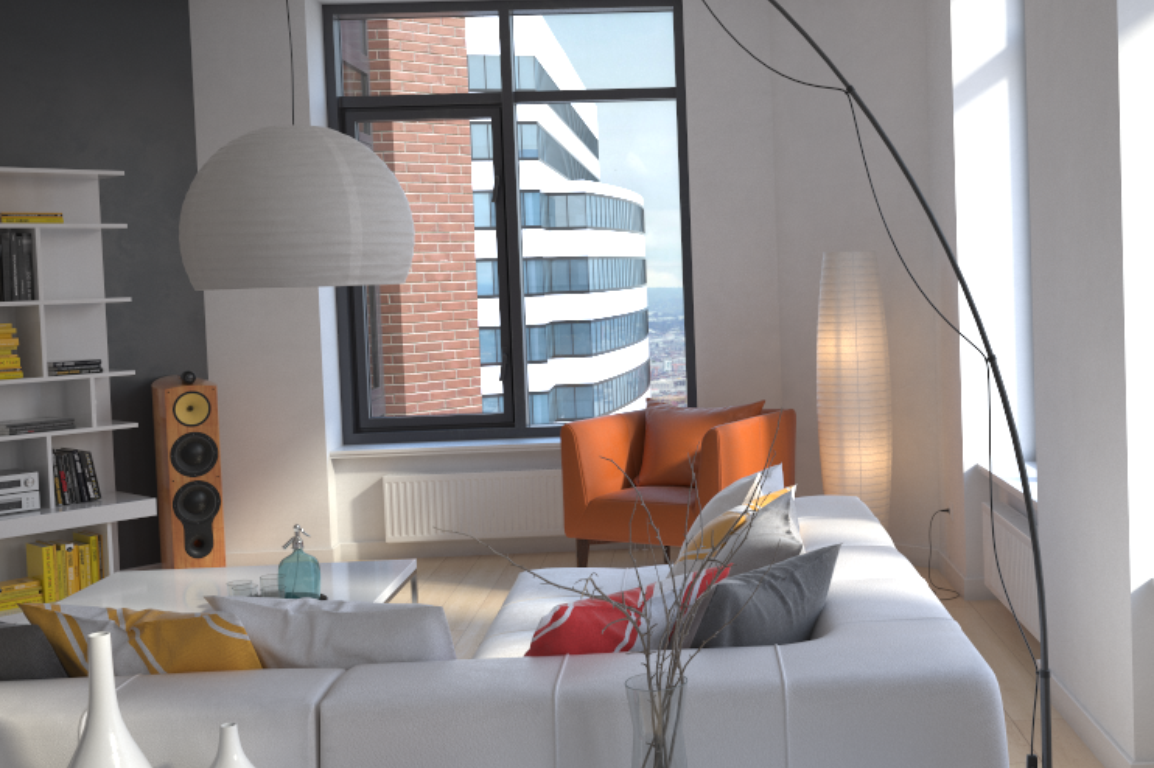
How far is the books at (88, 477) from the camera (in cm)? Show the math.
Edge pixels: (83, 450), (95, 499)
True span: about 24.1 cm
Apparent span = sqrt((95 - 83)^2 + (499 - 450)^2) = 50 px
Focal length: about 1380 px
Distance from the camera = focal length * true span / apparent span = 1380 * 24.1 / 50 = 665.2 cm
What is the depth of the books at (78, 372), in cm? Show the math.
Edge pixels: (49, 372), (102, 371)
True span: about 25.1 cm
Apparent span = sqrt((102 - 49)^2 + (372 - 371)^2) = 53 px
Distance from the camera = focal length * true span / apparent span = 1380 * 25.1 / 53 = 653.5 cm
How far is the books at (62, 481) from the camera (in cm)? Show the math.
Edge pixels: (55, 449), (65, 504)
True span: about 26.4 cm
Apparent span = sqrt((65 - 55)^2 + (504 - 449)^2) = 56 px
Distance from the camera = focal length * true span / apparent span = 1380 * 26.4 / 56 = 650.6 cm
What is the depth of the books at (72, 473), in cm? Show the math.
Edge pixels: (73, 449), (73, 503)
True span: about 25.5 cm
Apparent span = 503 - 449 = 54 px
Distance from the camera = focal length * true span / apparent span = 1380 * 25.5 / 54 = 651.7 cm
